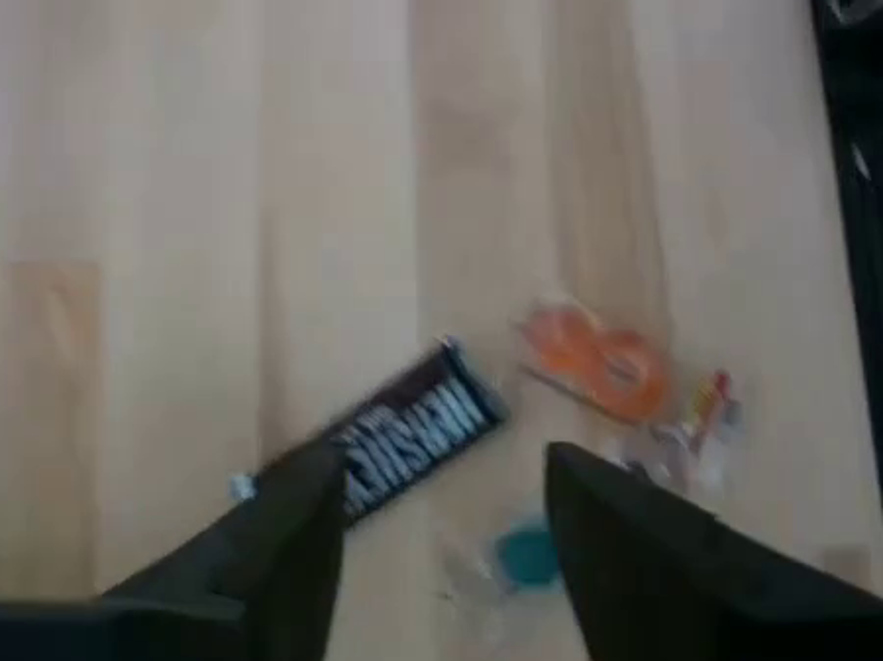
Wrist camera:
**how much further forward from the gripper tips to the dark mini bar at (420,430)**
0.06 metres.

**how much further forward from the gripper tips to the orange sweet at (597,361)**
0.08 metres.

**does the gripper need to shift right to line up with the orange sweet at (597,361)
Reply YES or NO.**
YES.

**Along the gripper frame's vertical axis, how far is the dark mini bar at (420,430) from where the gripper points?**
Down 0.02 metres.

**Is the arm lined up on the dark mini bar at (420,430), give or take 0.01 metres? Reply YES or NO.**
NO.

